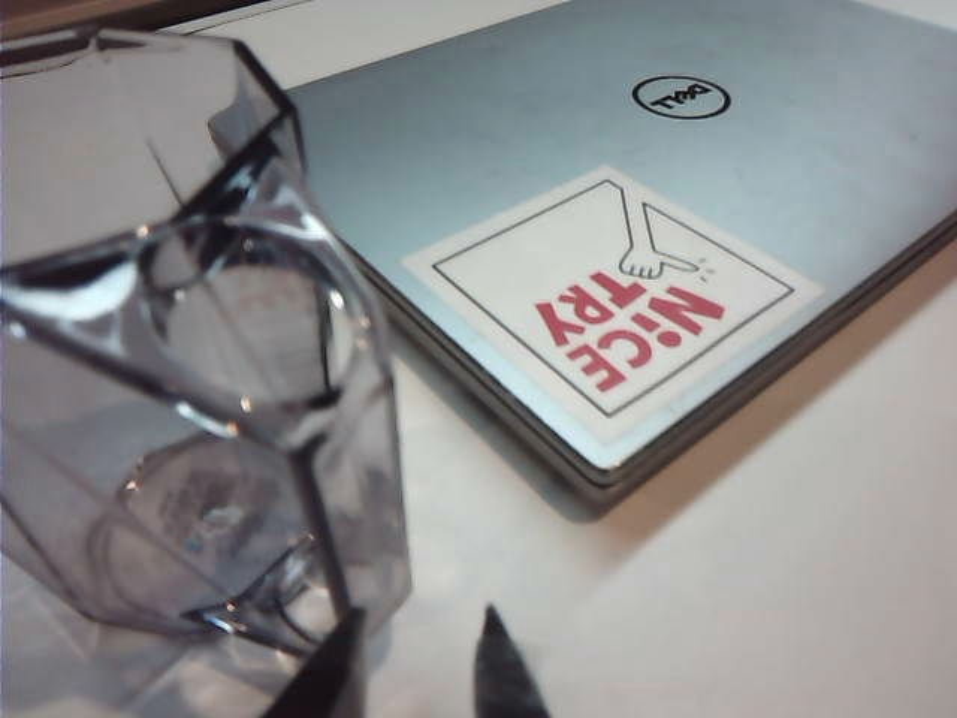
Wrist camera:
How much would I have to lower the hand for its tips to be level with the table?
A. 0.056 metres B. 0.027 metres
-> A.
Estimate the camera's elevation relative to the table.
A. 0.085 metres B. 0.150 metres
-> B.
